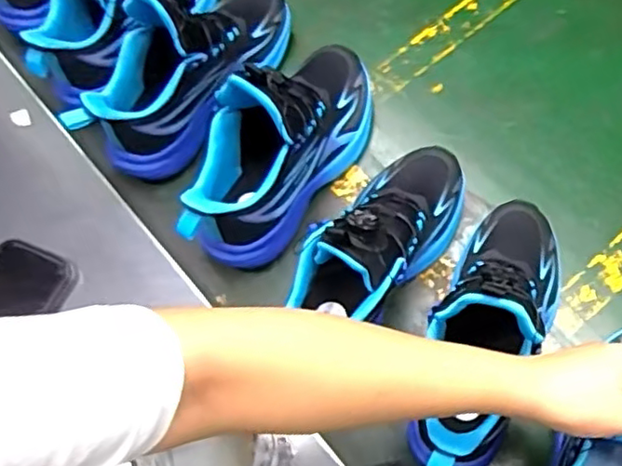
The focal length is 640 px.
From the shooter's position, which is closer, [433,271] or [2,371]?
[2,371]

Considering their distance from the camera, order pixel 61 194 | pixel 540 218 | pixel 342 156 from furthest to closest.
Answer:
pixel 61 194 > pixel 342 156 > pixel 540 218

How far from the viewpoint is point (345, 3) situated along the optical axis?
0.706 metres

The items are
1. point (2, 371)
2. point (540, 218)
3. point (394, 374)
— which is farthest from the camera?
point (540, 218)

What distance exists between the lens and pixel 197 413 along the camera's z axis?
0.316 meters

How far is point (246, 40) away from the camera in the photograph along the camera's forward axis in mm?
646

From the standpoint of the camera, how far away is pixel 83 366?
0.936 feet

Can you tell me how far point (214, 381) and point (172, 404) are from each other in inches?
0.93

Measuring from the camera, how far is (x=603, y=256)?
1.819 ft

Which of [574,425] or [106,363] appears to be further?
[574,425]

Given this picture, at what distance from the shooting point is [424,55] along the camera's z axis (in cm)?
67.4

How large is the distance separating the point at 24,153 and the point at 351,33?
35.4cm

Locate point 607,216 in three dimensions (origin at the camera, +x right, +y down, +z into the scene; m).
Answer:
(0.279, -0.016, 0.568)

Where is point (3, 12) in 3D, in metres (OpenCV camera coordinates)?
(-0.311, -0.225, 0.715)

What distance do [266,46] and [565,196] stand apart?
0.333 meters

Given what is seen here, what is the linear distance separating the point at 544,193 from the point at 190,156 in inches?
13.64

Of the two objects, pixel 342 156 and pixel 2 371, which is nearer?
pixel 2 371

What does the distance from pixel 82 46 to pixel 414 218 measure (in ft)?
1.157

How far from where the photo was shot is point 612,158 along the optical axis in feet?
1.938

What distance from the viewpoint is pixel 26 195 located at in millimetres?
700

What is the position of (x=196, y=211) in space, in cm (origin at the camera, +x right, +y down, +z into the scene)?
(-8.8, -1.6, 52.3)

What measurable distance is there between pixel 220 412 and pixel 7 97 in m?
0.515

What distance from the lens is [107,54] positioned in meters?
0.649
